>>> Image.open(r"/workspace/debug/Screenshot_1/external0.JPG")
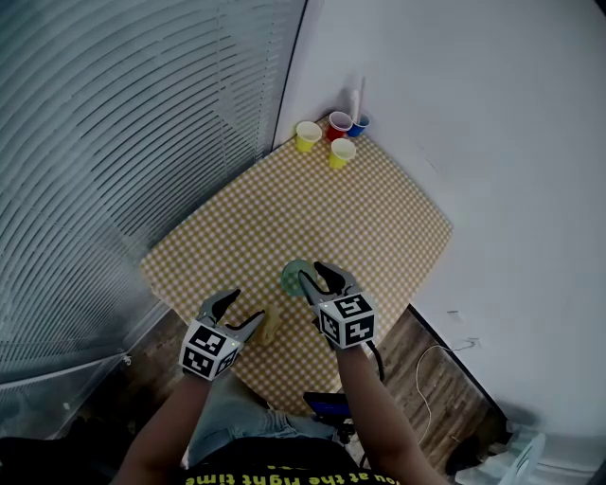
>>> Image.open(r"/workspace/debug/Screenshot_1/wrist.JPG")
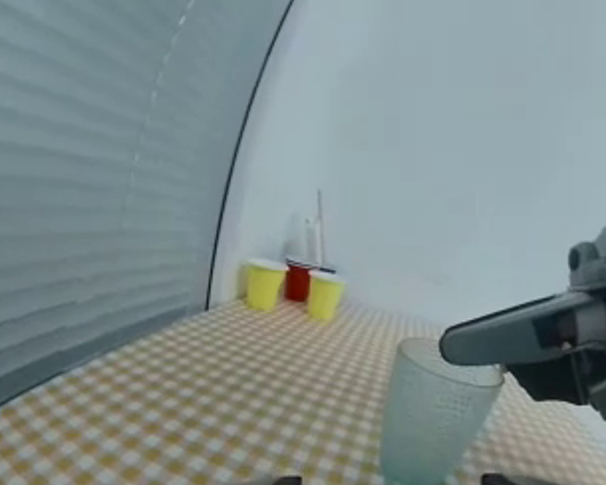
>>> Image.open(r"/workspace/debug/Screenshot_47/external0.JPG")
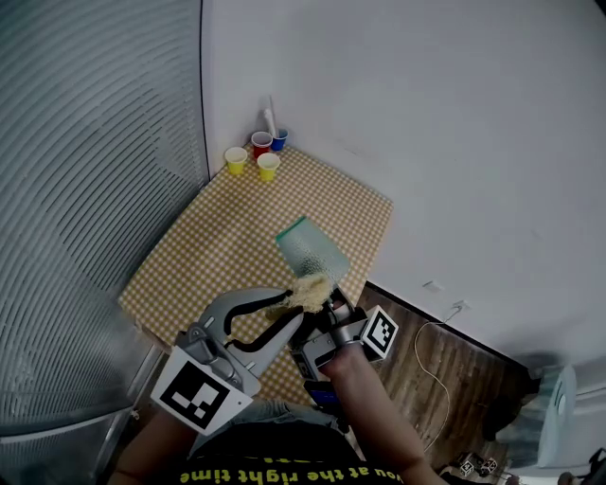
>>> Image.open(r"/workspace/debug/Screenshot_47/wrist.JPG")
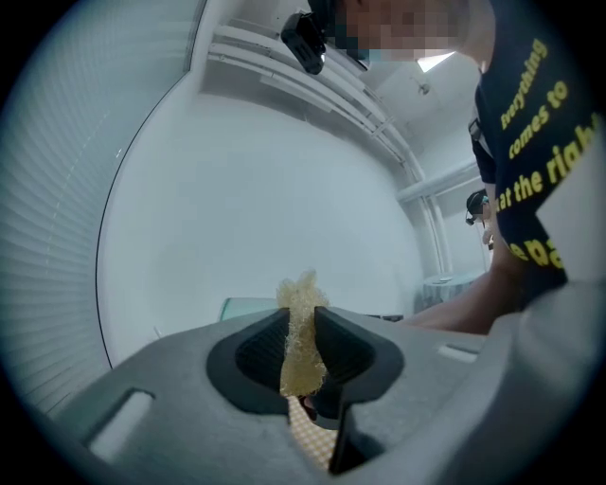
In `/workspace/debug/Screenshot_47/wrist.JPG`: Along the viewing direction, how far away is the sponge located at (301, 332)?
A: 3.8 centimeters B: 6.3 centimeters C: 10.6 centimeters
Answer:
C
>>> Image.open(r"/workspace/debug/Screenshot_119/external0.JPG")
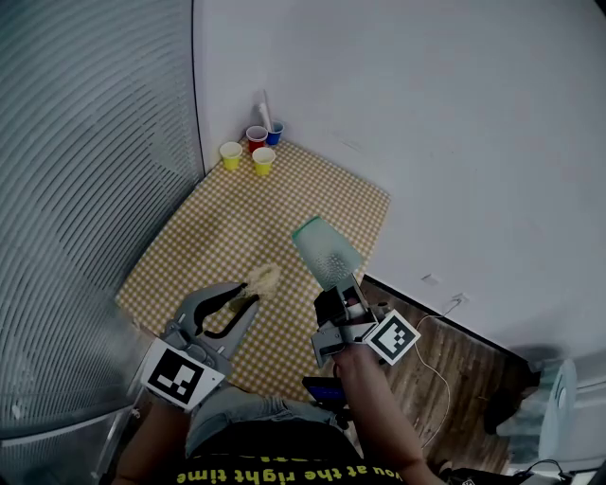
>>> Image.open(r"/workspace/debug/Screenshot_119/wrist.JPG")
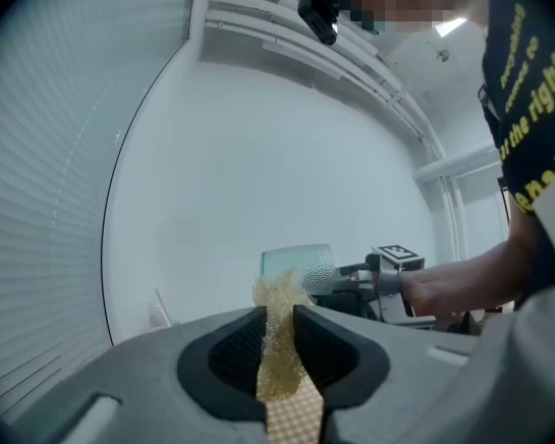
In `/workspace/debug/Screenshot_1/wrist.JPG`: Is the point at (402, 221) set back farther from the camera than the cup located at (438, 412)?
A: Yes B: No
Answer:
A
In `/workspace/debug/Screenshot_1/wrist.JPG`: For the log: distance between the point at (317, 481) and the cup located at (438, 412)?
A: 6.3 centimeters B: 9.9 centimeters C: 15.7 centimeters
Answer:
B
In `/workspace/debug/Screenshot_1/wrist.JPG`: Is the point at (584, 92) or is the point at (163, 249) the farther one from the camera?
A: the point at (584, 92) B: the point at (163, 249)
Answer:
A
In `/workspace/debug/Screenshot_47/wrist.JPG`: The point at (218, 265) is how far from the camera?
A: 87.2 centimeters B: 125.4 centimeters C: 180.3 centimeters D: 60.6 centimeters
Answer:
D
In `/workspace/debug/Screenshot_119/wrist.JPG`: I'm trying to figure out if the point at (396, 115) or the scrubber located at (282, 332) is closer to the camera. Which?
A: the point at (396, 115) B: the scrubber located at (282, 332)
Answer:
B
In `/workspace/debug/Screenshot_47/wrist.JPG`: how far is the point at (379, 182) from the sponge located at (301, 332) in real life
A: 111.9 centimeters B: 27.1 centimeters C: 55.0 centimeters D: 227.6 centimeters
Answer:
D
